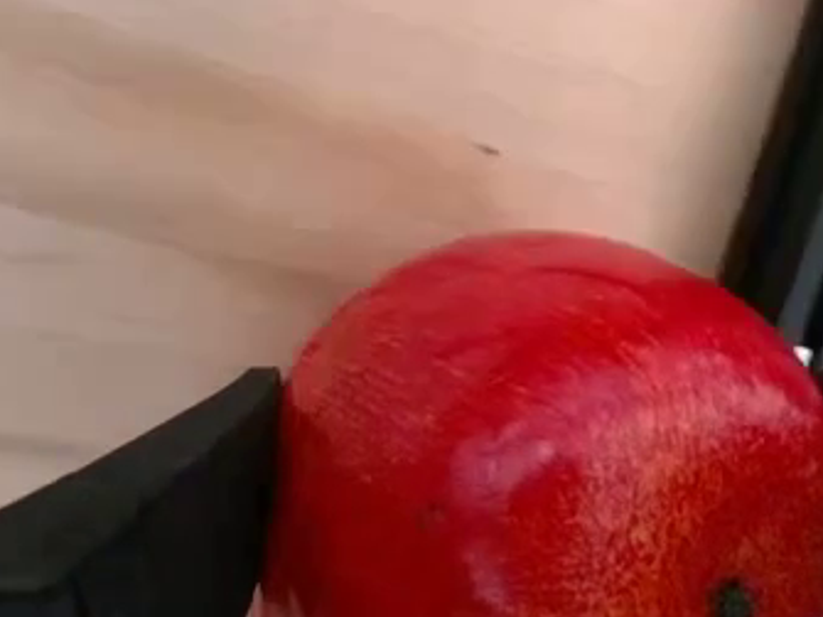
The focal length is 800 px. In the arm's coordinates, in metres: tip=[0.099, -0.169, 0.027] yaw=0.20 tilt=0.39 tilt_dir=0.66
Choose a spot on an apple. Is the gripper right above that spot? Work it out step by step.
Apple: pixel (549, 468)
Spot straight below the gripper: (559, 400)
Error right in the picture ≈ -0.016 m
Error up in the picture ≈ 0.006 m, after correcting for the viewing angle (in raw pixels, the point is below the landing spot)
Picture right, in the arm's axes = (cos(yaw), sin(yaw)) = (cos(0.20), sin(0.20)) = (0.980, 0.199)
Picture up, in the arm's axes = (-sin(yaw), cos(yaw)) = (-0.199, 0.980)
Move = error right × picture right + error up × picture up = -0.016 × (0.980, 0.199) + 0.006 × (-0.199, 0.980) = (-0.017, 0.003) m
New position = tip + move = (0.099, -0.169) + (-0.017, 0.003) = (0.082, -0.166) m
Distance to move = √((-0.017)² + 0.003²) = 0.017 m
Lined up (within 0.02 m)? 0.017 < 0.02, so yes
